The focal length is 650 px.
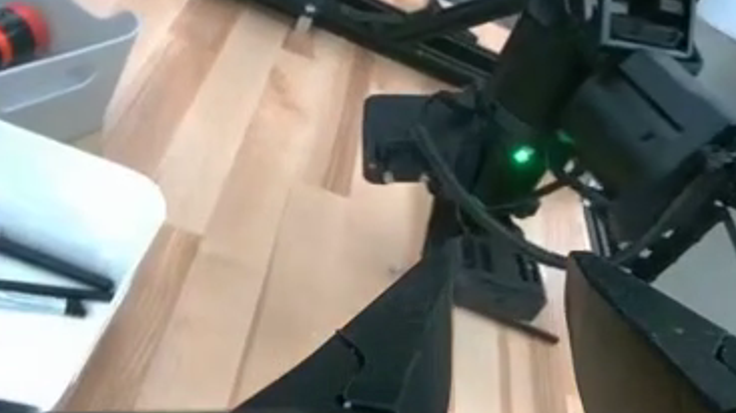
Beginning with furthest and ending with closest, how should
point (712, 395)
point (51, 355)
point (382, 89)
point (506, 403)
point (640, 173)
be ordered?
point (382, 89) > point (506, 403) > point (51, 355) > point (640, 173) > point (712, 395)

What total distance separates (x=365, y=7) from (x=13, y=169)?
422 millimetres

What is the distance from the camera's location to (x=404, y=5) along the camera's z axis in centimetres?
74.2

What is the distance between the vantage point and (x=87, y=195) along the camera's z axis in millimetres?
344

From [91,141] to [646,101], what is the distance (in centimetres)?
34.6

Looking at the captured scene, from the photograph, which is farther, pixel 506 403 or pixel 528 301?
pixel 506 403

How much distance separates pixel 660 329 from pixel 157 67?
0.50m

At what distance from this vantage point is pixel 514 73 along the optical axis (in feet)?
1.08

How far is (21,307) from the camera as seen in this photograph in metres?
0.35

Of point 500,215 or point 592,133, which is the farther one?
point 500,215

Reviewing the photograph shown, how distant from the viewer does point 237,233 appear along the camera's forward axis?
44.0cm

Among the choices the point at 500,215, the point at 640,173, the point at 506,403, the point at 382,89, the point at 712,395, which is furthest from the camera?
the point at 382,89

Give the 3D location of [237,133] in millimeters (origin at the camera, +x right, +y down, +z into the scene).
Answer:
(-95, -56, 502)

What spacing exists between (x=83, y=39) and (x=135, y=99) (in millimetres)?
55

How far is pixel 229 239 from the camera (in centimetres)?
43.4

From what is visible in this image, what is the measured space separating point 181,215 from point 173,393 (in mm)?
120

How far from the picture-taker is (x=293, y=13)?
2.044ft

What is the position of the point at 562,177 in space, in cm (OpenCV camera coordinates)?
(11.0, -1.6, 35.4)

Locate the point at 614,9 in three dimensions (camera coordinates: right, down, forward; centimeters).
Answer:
(11.3, -9.1, 28.2)

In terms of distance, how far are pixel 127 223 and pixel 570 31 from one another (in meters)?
0.24

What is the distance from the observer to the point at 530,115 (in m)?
0.33

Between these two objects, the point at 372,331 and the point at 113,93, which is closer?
the point at 372,331

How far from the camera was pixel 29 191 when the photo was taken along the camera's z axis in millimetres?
347
